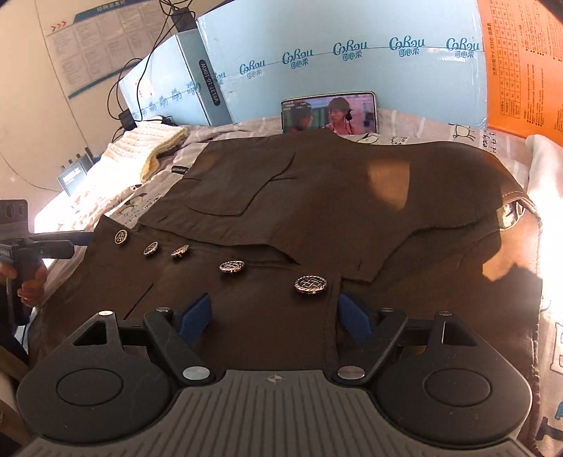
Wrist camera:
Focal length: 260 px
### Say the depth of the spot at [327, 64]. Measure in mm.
336 mm

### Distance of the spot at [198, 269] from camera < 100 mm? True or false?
False

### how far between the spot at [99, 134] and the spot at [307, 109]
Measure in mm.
2091 mm

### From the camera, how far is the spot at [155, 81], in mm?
561 mm

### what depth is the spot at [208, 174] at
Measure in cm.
35.7 cm

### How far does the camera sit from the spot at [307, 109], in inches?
15.4 in

